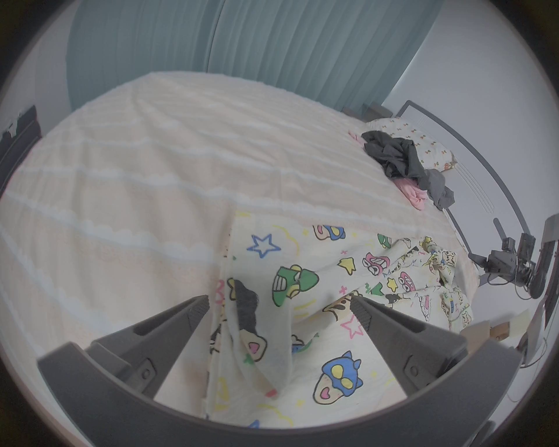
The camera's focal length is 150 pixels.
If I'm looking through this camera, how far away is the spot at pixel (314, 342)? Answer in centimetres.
It's 10.0 centimetres away.
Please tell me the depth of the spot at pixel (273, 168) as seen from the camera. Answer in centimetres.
Somewhere near 22.9 centimetres.
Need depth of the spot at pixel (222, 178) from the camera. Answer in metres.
Approximately 0.181 metres.
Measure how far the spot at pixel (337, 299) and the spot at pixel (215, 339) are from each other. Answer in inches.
That's roughly 4.2 inches.
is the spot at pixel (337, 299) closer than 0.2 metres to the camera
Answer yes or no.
yes
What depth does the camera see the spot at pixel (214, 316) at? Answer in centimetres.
Its depth is about 10.0 centimetres.
